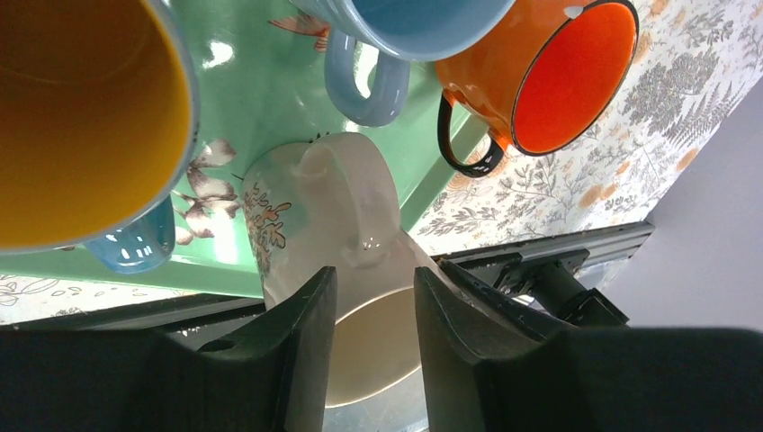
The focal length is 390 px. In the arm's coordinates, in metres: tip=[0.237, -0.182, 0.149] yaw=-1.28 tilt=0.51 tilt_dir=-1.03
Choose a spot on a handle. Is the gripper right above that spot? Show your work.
Handle: at (360, 193)
Going straight down, the gripper lands at: (341, 216)
Error right in the image ~ 0.008 m
Error up in the image ~ 0.013 m
Image right, in the arm's axes = (cos(yaw), sin(yaw)) = (cos(-1.28), sin(-1.28)) = (0.287, -0.958)
Image up, in the arm's axes = (-sin(yaw), cos(yaw)) = (0.958, 0.287)
Move = error right * image right + error up * image up = 0.008 * (0.287, -0.958) + 0.013 * (0.958, 0.287) = (0.015, -0.004) m
Goal = tip + move = (0.237, -0.182) + (0.015, -0.004) = (0.252, -0.186) m
Length of the move = sqrt(0.015**2 + (-0.004)**2) = 0.016 m
Lined up (within 0.02 m)? 0.016 < 0.02, so yes
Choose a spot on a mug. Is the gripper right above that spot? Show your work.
Mug: at (297, 202)
Going straight down, the gripper lands at: (341, 216)
Error right in the image ~ -0.010 m
Error up in the image ~ -0.014 m, after correcting for the viewing angle (in raw pixels, the point is above the landing spot)
Image right, in the arm's axes = (cos(yaw), sin(yaw)) = (cos(-1.28), sin(-1.28)) = (0.287, -0.958)
Image up, in the arm's axes = (-sin(yaw), cos(yaw)) = (0.958, 0.287)
Move = error right * image right + error up * image up = -0.010 * (0.287, -0.958) + (-0.014) * (0.958, 0.287) = (-0.016, 0.006) m
Goal = tip + move = (0.237, -0.182) + (-0.016, 0.006) = (0.221, -0.176) m
Length of the move = sqrt((-0.016)**2 + 0.006**2) = 0.017 m
Lined up (within 0.02 m)? 0.017 < 0.02, so yes
